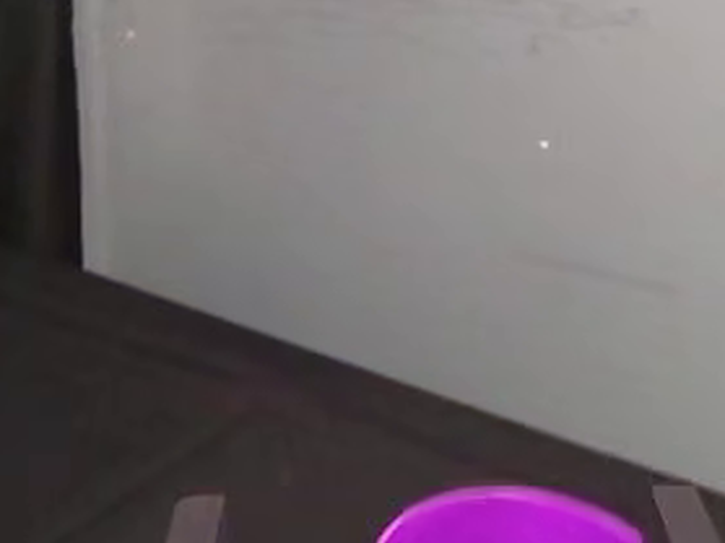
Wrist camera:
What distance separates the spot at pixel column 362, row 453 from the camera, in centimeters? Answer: 44.1 centimeters
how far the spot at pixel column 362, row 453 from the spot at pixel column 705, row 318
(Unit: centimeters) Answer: 36.0 centimeters
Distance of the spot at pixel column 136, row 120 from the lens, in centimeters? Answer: 93.5 centimeters
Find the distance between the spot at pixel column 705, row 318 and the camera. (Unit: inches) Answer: 27.9 inches
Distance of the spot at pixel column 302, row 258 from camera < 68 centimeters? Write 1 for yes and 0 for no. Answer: 0
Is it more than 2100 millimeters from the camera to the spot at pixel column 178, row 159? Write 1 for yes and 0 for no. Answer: 0
